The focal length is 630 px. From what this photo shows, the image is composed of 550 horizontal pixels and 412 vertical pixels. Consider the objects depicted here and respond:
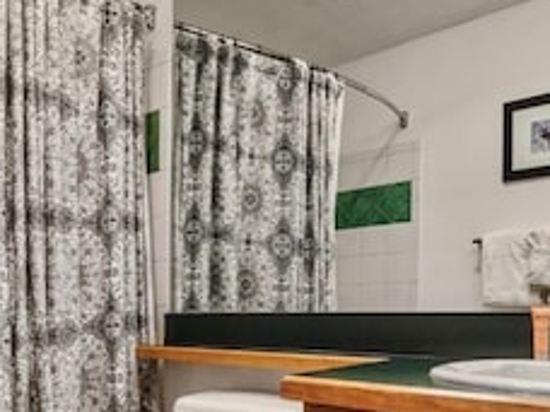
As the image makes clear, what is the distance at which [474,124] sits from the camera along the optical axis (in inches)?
57.0

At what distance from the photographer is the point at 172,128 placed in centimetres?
207

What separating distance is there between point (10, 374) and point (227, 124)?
0.96 metres

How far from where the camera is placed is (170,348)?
1.80 m

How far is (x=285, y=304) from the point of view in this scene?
1.80 meters

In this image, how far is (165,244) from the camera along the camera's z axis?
2032mm

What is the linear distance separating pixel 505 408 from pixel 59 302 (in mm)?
1337

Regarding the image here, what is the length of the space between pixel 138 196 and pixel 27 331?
540mm

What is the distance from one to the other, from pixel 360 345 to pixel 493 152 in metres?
0.54

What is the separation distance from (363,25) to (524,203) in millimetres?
655

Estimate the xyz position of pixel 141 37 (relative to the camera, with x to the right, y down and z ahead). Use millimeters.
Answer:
(-421, -513, 2155)

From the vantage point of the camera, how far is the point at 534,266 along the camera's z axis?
1289 millimetres

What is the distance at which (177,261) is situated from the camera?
201 centimetres

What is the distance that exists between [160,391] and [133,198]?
1.99ft

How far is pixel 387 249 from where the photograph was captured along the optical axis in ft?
5.13

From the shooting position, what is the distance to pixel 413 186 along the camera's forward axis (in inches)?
60.5

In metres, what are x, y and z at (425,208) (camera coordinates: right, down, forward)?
(0.36, 0.02, 1.50)

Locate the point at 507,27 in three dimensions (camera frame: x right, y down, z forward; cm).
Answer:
(51, -37, 144)
